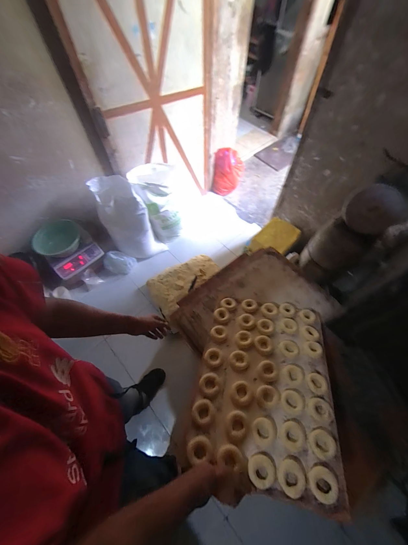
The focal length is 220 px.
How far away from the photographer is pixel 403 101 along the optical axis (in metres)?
0.848

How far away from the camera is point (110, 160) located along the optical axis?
4.729 ft

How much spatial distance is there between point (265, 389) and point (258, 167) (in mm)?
2316

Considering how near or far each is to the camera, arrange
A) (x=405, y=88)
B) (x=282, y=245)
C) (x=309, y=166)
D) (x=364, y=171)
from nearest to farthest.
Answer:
(x=405, y=88) → (x=364, y=171) → (x=309, y=166) → (x=282, y=245)

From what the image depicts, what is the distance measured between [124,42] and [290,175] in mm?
1045

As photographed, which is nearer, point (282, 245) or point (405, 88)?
point (405, 88)

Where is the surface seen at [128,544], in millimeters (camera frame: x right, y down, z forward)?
(-130, 467, 379)

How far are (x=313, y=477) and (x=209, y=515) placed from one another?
0.984 m

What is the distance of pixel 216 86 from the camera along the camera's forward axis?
1.428 meters

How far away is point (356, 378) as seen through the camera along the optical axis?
80.3 centimetres

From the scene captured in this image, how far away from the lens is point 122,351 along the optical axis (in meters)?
1.563

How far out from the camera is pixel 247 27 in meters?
1.353

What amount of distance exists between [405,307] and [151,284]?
1.450m

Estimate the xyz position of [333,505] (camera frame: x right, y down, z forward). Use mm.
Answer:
(312, 559, 528)

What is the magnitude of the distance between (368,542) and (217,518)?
0.785 metres

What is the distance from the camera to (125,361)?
1556mm

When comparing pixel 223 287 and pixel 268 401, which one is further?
pixel 223 287

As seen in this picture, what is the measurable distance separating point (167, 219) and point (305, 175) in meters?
0.975

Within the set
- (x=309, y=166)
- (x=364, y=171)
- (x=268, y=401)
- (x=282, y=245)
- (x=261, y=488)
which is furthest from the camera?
(x=282, y=245)

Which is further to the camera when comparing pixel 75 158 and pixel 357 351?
pixel 75 158

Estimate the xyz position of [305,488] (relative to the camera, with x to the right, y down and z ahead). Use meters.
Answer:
(0.249, 0.532, 0.541)

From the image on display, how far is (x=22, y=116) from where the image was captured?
3.495ft

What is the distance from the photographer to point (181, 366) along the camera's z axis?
156.4 centimetres
